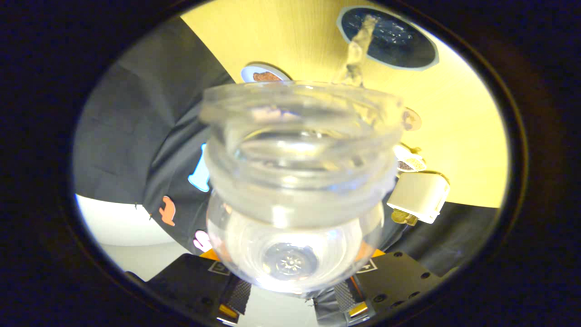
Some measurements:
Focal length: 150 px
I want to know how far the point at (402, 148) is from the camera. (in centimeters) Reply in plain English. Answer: Depth: 33.2 centimeters.
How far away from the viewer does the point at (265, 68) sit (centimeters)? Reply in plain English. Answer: Roughly 30.5 centimeters from the viewpoint.
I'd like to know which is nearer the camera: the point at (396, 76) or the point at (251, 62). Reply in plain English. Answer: Should be the point at (396, 76).
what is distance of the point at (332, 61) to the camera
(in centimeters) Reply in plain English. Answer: 20.2 centimeters or so.
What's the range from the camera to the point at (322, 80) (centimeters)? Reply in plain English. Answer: 28.4 centimeters or so.
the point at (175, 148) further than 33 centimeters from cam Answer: Yes
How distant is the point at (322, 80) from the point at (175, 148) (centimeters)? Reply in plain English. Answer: Approximately 98.9 centimeters.
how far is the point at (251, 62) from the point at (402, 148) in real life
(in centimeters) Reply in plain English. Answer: Around 51.2 centimeters.
